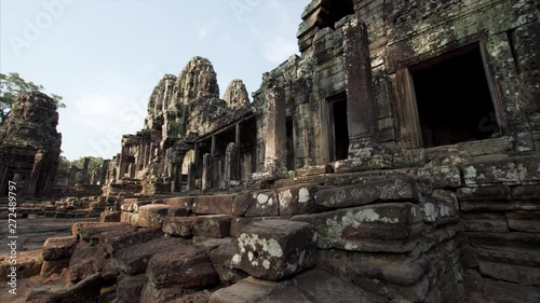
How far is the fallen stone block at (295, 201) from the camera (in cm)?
221.5
